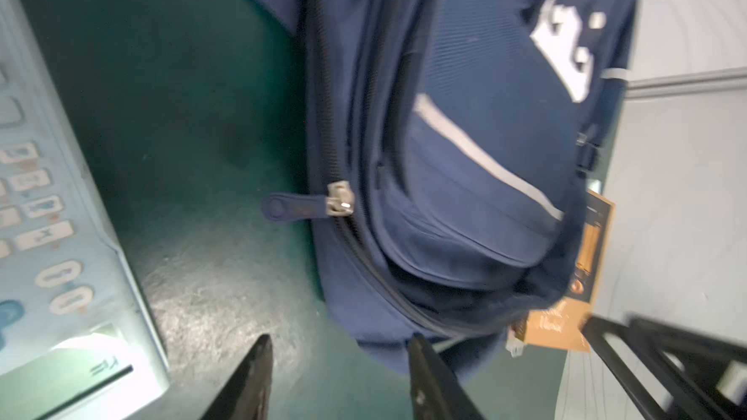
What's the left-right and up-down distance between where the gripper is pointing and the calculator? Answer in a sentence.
Go 10.3 centimetres left and 0.7 centimetres down.
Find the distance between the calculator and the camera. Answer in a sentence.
It's 10.1 centimetres away.
